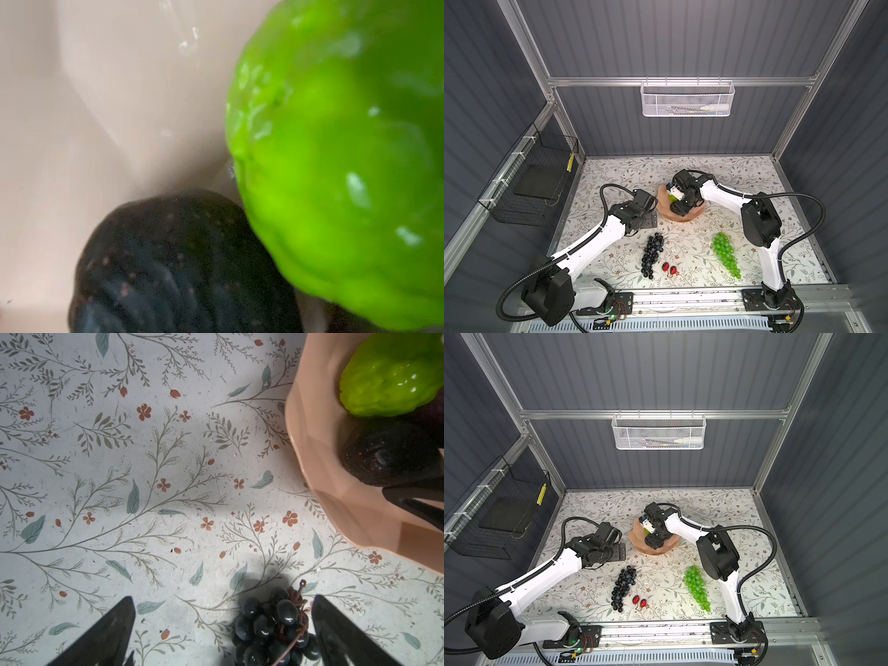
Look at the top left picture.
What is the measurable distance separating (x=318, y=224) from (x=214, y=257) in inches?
1.00

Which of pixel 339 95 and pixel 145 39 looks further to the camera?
pixel 145 39

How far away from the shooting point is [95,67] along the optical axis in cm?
9.9

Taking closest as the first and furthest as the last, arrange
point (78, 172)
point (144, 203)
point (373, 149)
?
point (373, 149) → point (144, 203) → point (78, 172)

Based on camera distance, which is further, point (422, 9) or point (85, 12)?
point (85, 12)

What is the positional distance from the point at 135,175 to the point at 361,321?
7.4 centimetres

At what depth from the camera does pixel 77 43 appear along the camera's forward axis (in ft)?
0.312

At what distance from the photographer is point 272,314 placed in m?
0.074

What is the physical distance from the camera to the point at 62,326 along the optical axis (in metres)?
0.105

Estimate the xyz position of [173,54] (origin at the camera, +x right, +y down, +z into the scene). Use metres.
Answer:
(-0.014, -0.028, 0.103)

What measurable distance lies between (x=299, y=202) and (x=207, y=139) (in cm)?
6.1

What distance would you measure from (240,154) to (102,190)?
0.056m

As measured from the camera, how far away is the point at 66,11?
3.56 inches

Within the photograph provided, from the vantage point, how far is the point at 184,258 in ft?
0.238

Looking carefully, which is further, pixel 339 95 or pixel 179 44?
pixel 179 44

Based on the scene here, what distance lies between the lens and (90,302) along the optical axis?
0.240ft

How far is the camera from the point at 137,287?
0.232ft

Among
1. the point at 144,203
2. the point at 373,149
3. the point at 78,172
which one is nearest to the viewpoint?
the point at 373,149

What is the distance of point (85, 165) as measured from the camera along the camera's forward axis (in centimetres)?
10.4

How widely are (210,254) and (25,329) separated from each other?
6.9 centimetres

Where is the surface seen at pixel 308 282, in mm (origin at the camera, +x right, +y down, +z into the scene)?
(16, 21, 66)

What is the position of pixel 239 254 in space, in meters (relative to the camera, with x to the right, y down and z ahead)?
(0.004, 0.018, 0.076)

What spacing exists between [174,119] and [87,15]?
34 millimetres
